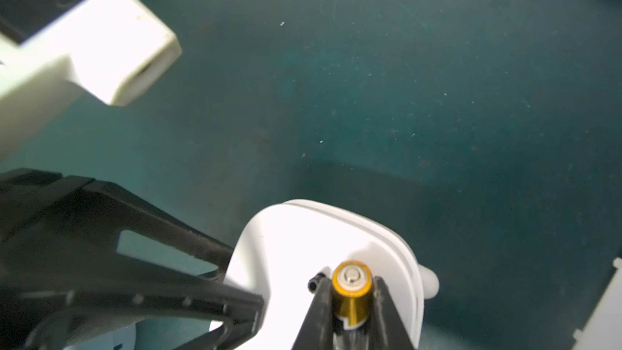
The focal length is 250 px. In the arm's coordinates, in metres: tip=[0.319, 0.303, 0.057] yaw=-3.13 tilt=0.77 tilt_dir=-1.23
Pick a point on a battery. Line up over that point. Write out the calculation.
Battery: at (352, 292)
Going straight down, the gripper lands at: (370, 274)
Gap right in the picture ≈ 0.008 m, ignoring height (the point only appears left of the landing spot because of the viewpoint)
Gap up in the picture ≈ 0.006 m, ignoring height (the point only appears below the landing spot because of the viewpoint)
Picture right, in the arm's axes = (cos(yaw), sin(yaw)) = (cos(-3.13), sin(-3.13)) = (-1.000, -0.012)
Picture up, in the arm's axes = (-sin(yaw), cos(yaw)) = (0.012, -1.000)
Move = gap right × picture right + gap up × picture up = 0.008 × (-1.000, -0.012) + 0.006 × (0.012, -1.000) = (-0.008, -0.006) m
Target = tip + move = (0.319, 0.303) + (-0.008, -0.006) = (0.311, 0.297) m
Distance to move = √((-0.008)² + (-0.006)²) = 0.010 m
Lined up before the move (within 0.02 m)? 0.010 < 0.02, so yes
